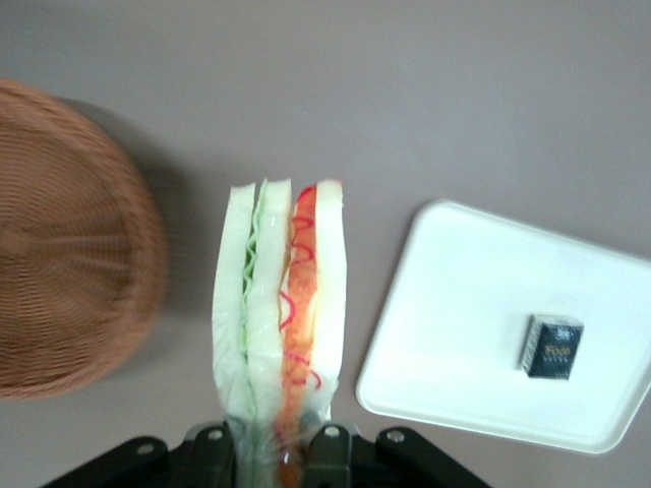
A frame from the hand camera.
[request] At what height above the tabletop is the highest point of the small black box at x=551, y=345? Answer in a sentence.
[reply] Measured up from the tabletop, the highest point of the small black box at x=551, y=345 is at 35mm.
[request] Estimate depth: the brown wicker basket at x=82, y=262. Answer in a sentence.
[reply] The image puts the brown wicker basket at x=82, y=262 at a depth of 385mm.
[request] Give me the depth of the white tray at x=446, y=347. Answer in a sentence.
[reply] The image puts the white tray at x=446, y=347 at a depth of 456mm.
